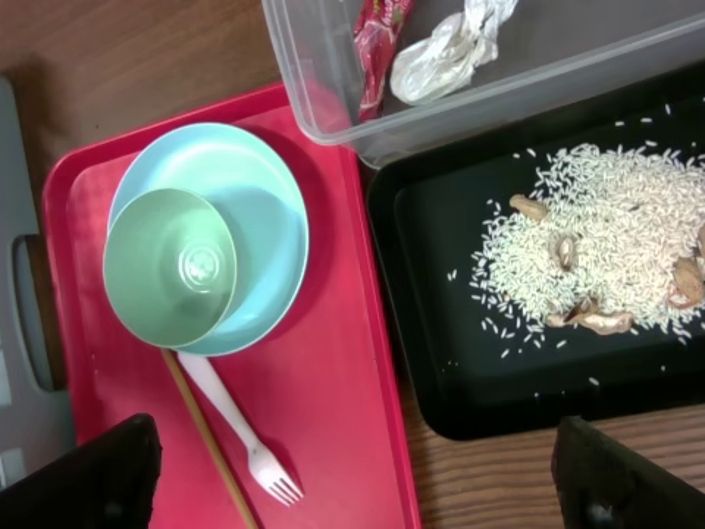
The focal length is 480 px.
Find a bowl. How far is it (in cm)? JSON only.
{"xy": [169, 262], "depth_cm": 40.3}
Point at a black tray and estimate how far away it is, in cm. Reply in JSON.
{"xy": [485, 394], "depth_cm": 33.4}
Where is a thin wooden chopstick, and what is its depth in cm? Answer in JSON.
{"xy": [231, 484], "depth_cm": 38.8}
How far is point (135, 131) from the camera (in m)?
0.398
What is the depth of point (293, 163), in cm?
37.4
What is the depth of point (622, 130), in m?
0.306
